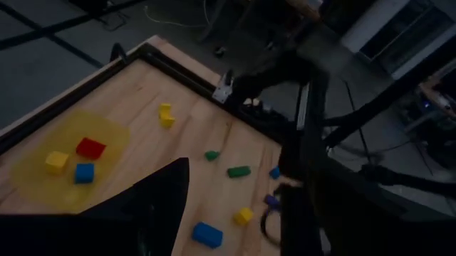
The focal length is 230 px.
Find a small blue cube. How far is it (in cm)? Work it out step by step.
Pixel: (206, 235)
Opposite edges: (193, 228), (221, 242)
Size in pixels = sqrt((221 - 193)**2 + (242 - 228)**2) = 31 px
Real size ~ 6.6 cm
Depth = focal length * real size / size in pixels = 230 * 6.6 / 31 = 49.0 cm
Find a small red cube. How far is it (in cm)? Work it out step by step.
Pixel: (90, 148)
Opposite edges: (86, 157), (94, 140)
Size in pixels = sqrt((94 - 86)**2 + (157 - 140)**2) = 19 px
Real size ~ 3.8 cm
Depth = focal length * real size / size in pixels = 230 * 3.8 / 19 = 46.0 cm
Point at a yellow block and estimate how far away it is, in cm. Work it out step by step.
Pixel: (243, 217)
Opposite edges: (237, 223), (250, 209)
Size in pixels = sqrt((250 - 237)**2 + (223 - 209)**2) = 19 px
Real size ~ 4.8 cm
Depth = focal length * real size / size in pixels = 230 * 4.8 / 19 = 58.1 cm
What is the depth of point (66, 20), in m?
1.91
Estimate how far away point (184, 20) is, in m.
2.95
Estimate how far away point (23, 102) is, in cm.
133.4
